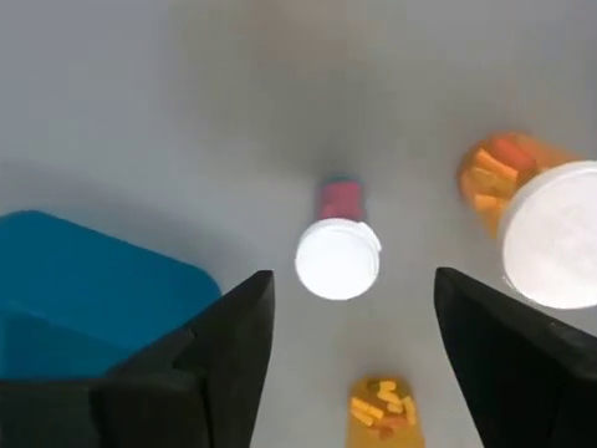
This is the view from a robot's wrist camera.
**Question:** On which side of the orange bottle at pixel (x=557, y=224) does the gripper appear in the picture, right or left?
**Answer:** left

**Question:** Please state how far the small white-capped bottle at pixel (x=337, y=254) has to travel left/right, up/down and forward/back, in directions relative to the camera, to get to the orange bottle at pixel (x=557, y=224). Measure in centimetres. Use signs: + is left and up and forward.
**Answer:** -6.4, +1.0, -1.2

